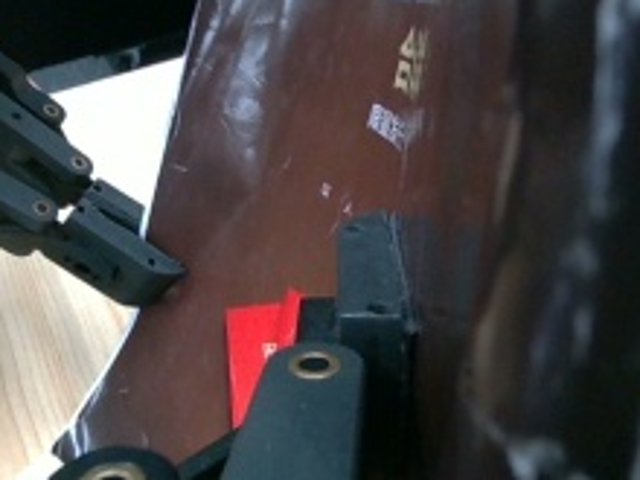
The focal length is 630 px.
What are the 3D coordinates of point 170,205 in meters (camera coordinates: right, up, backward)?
(-0.048, 0.011, -0.204)

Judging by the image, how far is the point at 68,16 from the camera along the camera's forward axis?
1.310 metres

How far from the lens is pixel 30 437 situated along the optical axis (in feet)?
0.810

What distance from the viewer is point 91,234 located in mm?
198

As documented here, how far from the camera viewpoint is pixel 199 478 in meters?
0.069

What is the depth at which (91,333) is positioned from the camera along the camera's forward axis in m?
0.281

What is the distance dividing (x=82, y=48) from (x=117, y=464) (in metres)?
1.471

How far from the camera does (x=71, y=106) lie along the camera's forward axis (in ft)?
1.347

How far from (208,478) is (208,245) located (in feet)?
0.439

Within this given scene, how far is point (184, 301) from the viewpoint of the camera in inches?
8.26

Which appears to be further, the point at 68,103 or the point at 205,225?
the point at 68,103

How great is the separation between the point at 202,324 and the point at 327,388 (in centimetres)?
14.0

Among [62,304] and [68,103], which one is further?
[68,103]

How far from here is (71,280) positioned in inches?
11.98

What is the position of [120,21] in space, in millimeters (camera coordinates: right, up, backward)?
(-433, 477, -1386)

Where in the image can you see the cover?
[318,94]

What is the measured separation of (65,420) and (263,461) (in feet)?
0.717
